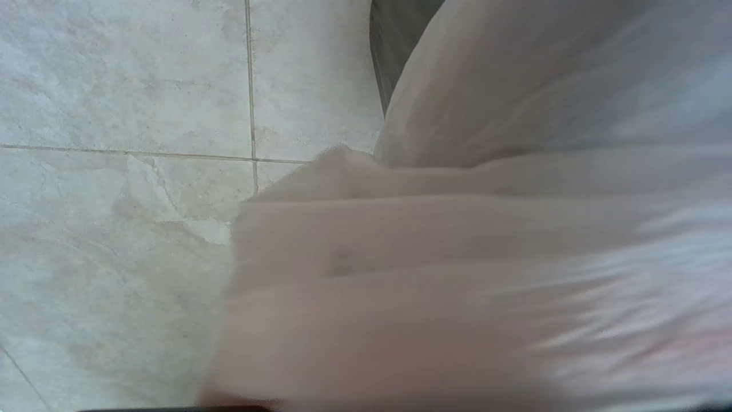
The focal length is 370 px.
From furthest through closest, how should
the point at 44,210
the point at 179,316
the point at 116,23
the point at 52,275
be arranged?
the point at 179,316 > the point at 52,275 > the point at 44,210 > the point at 116,23

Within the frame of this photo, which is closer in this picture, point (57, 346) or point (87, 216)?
point (87, 216)

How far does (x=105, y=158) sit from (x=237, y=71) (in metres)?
0.144

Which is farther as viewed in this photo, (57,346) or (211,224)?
(57,346)

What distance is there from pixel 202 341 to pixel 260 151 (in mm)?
295

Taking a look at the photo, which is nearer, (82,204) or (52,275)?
(82,204)

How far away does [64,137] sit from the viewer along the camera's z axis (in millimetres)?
305

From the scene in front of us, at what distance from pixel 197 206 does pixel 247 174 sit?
0.063 metres

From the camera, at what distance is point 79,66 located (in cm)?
27.4

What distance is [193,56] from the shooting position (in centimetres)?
27.8

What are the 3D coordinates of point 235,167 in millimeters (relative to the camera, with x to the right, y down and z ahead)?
(-118, -40, 338)

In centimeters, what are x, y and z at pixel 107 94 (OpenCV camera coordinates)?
(-20.1, -9.1, 28.8)

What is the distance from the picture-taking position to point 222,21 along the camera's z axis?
26.6 cm

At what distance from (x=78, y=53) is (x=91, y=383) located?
465 millimetres

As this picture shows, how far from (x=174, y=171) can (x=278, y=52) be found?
14.6 centimetres

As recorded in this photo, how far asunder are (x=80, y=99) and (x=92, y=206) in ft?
0.348

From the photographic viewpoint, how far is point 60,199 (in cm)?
33.9

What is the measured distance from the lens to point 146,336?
464 mm

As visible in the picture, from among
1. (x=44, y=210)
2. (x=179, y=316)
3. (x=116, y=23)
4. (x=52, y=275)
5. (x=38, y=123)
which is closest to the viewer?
(x=116, y=23)

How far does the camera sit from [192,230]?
1.233 ft

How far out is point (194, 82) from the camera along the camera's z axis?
28.9cm

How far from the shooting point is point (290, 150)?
1.096ft

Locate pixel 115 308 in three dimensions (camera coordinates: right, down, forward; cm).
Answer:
(-29.2, 11.3, 43.0)
